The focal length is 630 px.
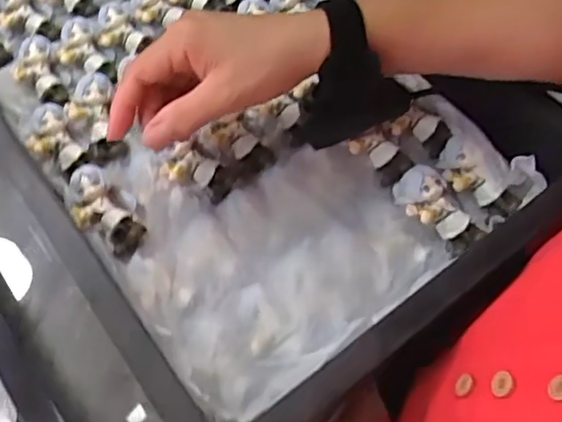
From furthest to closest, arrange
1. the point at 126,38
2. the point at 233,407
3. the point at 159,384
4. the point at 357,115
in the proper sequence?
the point at 126,38 → the point at 357,115 → the point at 233,407 → the point at 159,384

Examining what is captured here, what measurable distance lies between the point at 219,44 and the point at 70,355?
22.5cm

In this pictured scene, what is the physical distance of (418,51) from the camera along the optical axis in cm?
38.2

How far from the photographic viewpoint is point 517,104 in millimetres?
403

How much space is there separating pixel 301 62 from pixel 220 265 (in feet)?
0.476

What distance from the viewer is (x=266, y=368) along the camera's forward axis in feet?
1.258

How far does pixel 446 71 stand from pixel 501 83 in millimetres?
35

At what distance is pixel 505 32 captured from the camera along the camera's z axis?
383 mm

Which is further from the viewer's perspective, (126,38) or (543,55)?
(126,38)

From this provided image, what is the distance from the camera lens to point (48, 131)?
42.4 centimetres

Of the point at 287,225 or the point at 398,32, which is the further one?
the point at 287,225

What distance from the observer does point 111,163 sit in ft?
1.451

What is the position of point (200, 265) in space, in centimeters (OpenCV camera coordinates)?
(-5.3, 3.6, 41.3)

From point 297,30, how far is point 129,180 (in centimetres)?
16.6

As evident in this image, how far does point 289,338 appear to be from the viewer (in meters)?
0.391

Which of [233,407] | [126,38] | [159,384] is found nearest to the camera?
[159,384]

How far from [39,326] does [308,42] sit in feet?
0.836

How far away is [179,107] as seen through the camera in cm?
35.5

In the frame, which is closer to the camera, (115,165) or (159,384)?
(159,384)

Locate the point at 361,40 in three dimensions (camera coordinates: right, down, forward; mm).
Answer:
(47, -101, 371)

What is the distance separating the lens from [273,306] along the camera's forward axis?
0.396m

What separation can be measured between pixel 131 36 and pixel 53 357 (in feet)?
0.787

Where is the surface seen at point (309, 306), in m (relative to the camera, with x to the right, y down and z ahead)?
(0.017, 0.058, 0.401)
